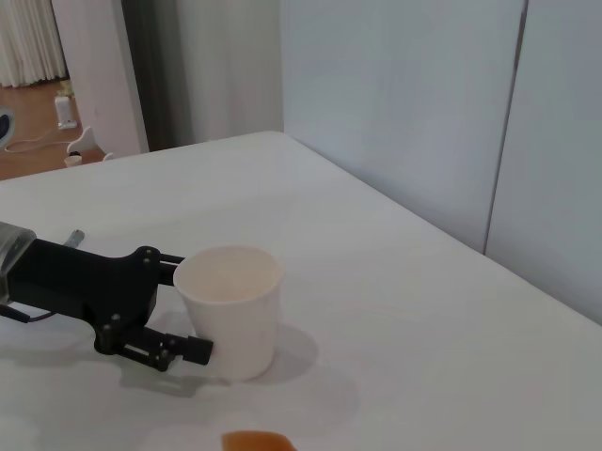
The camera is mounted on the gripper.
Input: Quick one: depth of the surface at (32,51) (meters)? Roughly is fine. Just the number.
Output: 3.29
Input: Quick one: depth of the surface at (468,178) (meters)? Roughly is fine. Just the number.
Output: 0.59
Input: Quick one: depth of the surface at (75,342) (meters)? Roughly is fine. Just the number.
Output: 0.46
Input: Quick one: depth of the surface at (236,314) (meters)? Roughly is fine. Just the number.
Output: 0.40
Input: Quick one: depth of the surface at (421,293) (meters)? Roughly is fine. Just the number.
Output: 0.53
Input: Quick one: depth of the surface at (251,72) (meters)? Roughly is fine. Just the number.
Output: 1.27
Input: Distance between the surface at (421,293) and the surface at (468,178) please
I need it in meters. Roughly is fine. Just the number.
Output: 0.14
